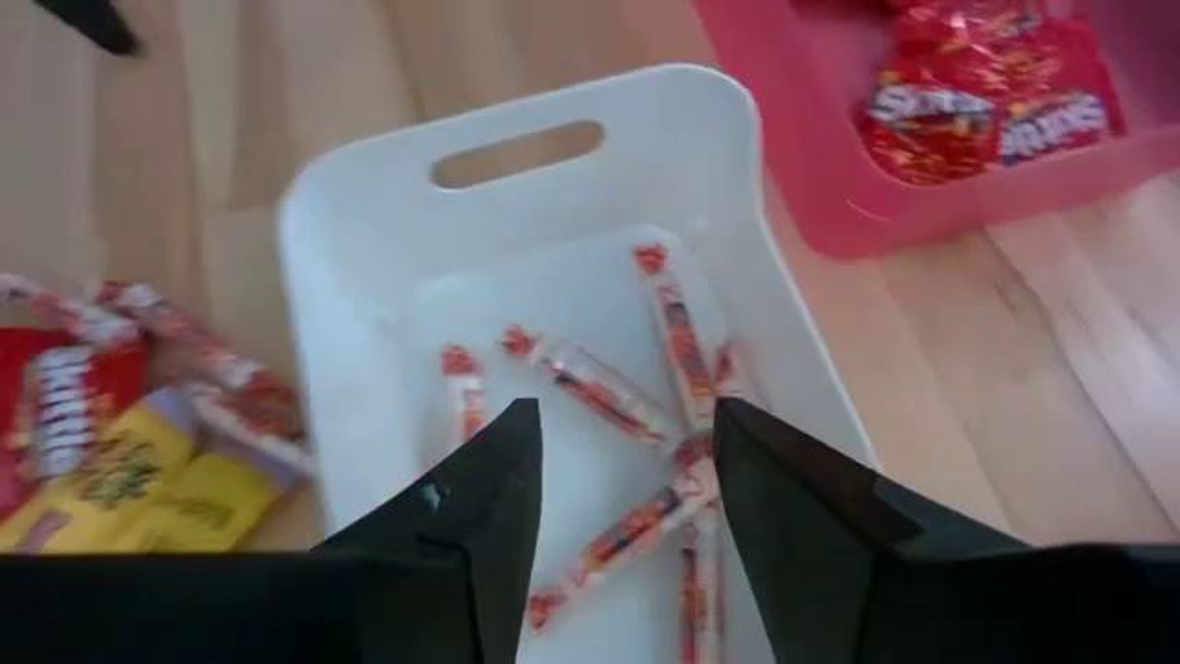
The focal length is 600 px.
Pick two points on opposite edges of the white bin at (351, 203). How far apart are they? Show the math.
Physical size ~ 13.8 cm
Opposite edges: (317, 461), (820, 338)
Size in pixels = sqrt((820 - 317)**2 + (461 - 338)**2) = 518 px
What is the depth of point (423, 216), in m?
0.200
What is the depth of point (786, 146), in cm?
23.9
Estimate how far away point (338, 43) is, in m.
0.283
